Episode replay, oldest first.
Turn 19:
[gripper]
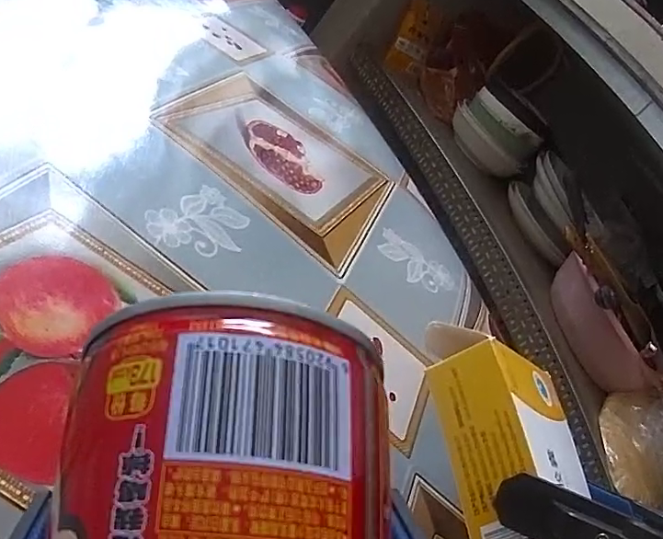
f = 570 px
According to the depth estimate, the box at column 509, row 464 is 186mm from the camera.
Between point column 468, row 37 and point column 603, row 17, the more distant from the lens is point column 468, row 37.
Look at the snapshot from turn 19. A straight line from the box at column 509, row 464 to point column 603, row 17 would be 694mm long.
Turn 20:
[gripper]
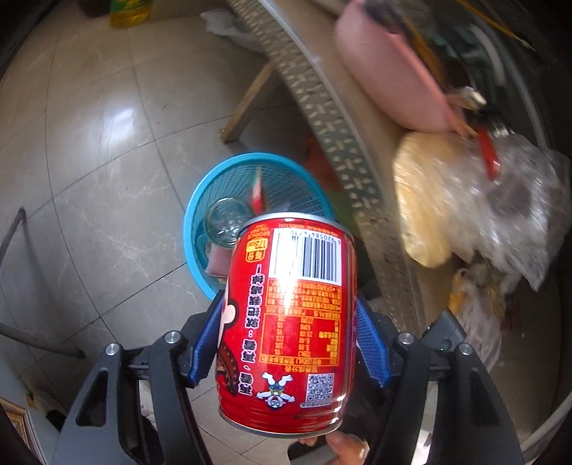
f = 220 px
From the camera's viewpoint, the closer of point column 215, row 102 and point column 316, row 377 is point column 316, row 377.
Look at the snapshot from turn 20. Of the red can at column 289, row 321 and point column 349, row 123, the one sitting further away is point column 349, row 123.
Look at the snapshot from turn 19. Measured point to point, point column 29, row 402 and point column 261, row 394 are 97mm apart.
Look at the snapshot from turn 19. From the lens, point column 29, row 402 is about 145mm away.
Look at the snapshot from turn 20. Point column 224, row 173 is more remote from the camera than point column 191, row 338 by 209mm.
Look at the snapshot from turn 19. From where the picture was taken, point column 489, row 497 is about 185mm away.
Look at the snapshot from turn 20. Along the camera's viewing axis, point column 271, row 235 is 95mm out.
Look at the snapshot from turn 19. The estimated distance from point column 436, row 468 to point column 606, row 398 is 642mm.
